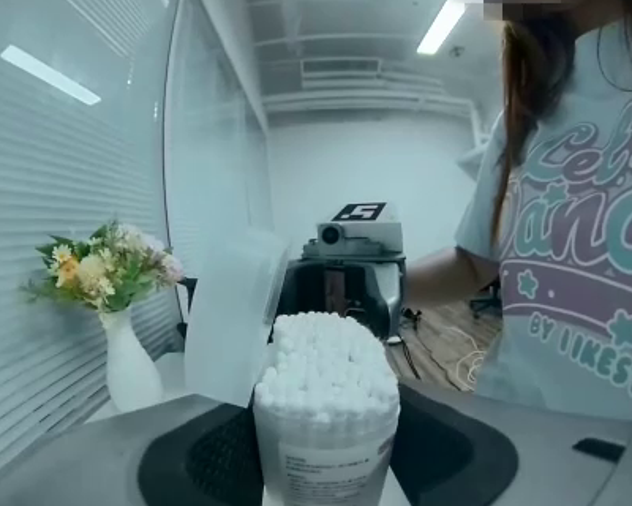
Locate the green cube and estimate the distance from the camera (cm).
The camera can't see the green cube from here.

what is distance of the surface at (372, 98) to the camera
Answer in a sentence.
The z-distance from the camera to the surface at (372, 98) is 256 centimetres.

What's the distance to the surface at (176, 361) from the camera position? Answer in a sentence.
The picture puts the surface at (176, 361) at a depth of 54 centimetres.

